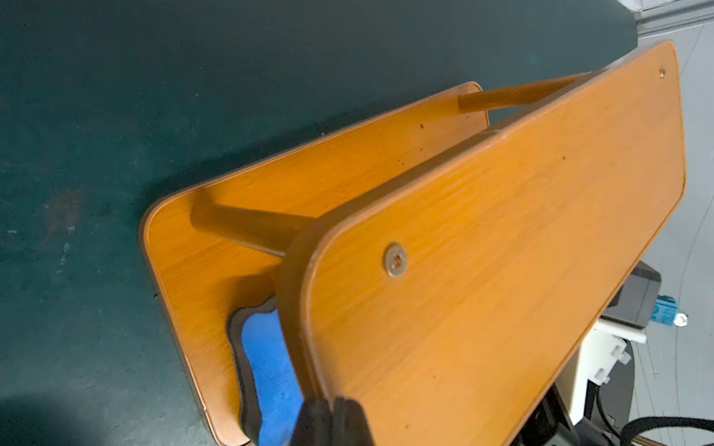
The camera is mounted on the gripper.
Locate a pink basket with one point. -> No pink basket in this image.
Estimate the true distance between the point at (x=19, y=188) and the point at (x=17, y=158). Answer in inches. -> Roughly 0.5 in.
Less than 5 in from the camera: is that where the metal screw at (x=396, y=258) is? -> Yes.
